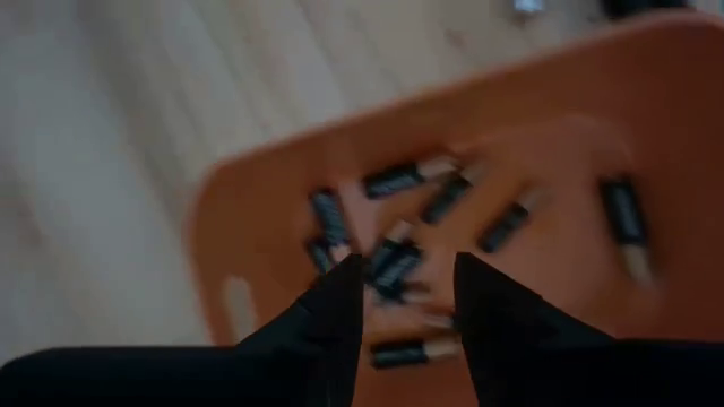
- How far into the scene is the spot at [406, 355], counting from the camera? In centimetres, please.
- 19.9 centimeters
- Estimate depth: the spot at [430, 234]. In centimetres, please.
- 20.0 centimeters
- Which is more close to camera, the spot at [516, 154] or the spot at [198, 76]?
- the spot at [516, 154]
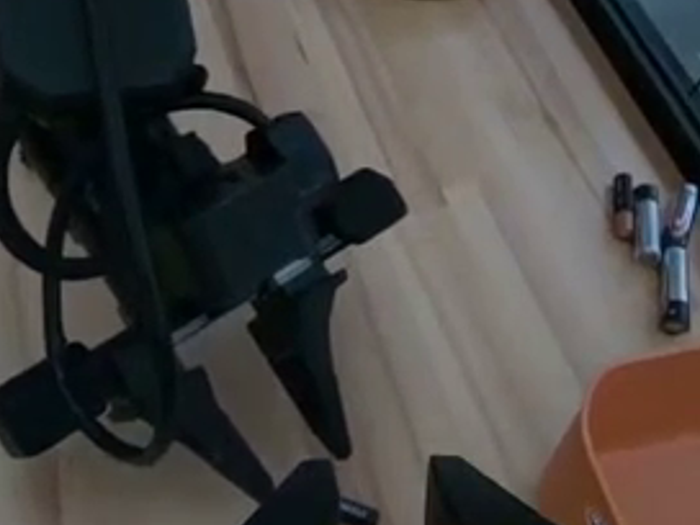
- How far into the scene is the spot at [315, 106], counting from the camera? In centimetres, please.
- 49.6 centimeters
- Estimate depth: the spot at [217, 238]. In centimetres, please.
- 27.9 centimeters
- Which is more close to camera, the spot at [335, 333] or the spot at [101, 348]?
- the spot at [101, 348]
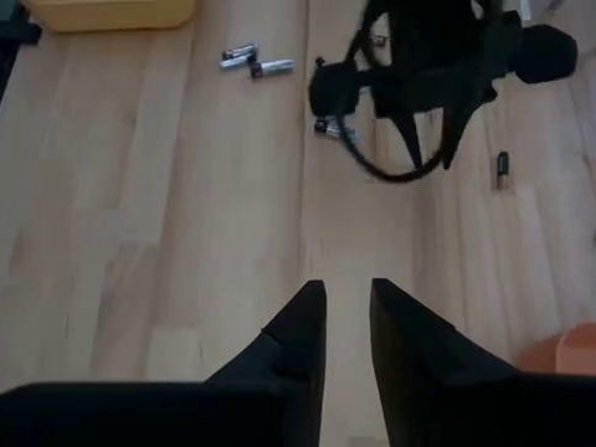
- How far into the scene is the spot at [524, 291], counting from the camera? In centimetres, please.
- 39.8 centimeters
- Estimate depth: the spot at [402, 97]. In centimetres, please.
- 28.5 centimeters
